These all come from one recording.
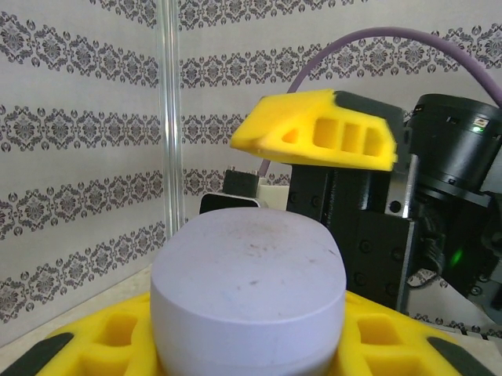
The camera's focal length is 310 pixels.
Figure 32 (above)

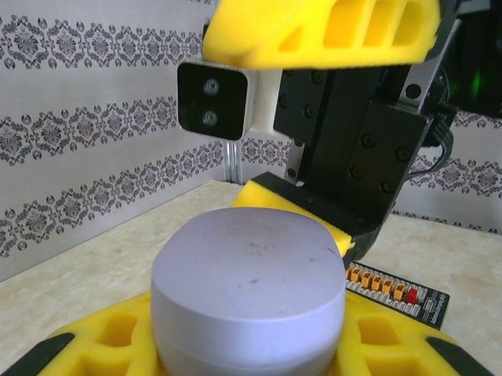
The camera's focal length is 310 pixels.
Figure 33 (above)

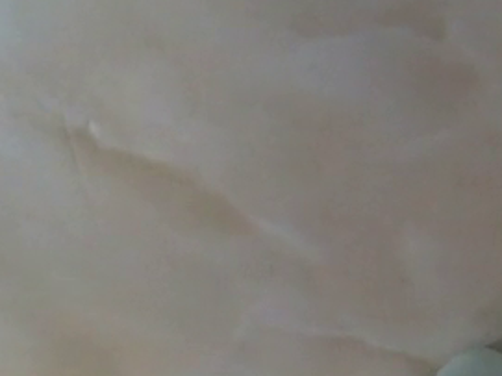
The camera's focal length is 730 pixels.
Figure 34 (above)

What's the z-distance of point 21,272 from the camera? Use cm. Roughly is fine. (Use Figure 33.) Approximately 48 centimetres.
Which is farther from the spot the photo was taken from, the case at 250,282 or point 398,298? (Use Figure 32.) Point 398,298.
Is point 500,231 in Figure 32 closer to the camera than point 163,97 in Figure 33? Yes.
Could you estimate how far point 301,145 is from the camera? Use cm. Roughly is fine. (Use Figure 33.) Approximately 17 centimetres.
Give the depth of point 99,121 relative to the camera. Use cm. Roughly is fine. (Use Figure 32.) Approximately 61 centimetres.
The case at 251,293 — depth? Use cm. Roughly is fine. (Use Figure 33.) Approximately 5 centimetres.
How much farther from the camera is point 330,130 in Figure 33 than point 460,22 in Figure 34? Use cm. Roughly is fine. 7 centimetres.
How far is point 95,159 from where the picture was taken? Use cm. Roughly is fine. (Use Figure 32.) Approximately 61 centimetres.
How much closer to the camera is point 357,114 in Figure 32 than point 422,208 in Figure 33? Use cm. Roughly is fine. 56 centimetres.
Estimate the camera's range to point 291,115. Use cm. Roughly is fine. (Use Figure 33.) Approximately 15 centimetres.
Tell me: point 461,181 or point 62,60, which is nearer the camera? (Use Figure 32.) Point 461,181.
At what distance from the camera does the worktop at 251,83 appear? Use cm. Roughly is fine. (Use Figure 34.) Approximately 7 centimetres.
